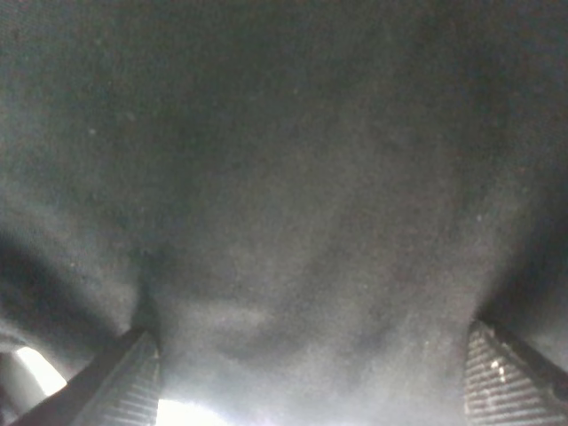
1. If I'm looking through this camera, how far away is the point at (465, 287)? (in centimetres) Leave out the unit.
12.4
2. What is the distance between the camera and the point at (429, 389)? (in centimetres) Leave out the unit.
13.7
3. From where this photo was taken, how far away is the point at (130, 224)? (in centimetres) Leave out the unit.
12.2
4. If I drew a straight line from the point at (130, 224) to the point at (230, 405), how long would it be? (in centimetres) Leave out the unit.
5.5
